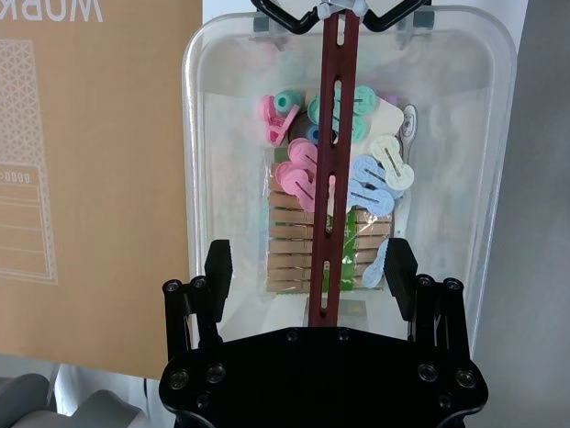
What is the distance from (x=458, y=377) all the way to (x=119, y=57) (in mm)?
455

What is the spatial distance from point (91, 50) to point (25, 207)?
9.12 inches

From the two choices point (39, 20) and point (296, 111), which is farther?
point (39, 20)

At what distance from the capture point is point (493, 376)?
3.486 feet

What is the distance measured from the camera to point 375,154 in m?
0.329

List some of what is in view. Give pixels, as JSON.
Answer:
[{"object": "translucent whitish plastic basket", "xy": [220, 129]}]

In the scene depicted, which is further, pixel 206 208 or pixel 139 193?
pixel 139 193

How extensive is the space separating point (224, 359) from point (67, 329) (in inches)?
20.42

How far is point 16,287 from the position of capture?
0.516 m

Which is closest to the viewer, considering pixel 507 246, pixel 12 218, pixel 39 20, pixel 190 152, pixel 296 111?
pixel 190 152

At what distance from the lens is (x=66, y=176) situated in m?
0.463

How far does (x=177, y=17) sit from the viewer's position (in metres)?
0.394

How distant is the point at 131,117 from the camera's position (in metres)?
0.431

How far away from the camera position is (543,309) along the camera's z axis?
101.0 centimetres

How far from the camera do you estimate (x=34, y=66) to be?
0.432 metres

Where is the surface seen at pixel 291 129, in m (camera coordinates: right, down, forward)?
(0.006, -0.082, 0.349)

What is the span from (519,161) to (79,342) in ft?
3.435

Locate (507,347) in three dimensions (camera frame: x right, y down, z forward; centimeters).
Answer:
(64.7, 38.9, 104.3)
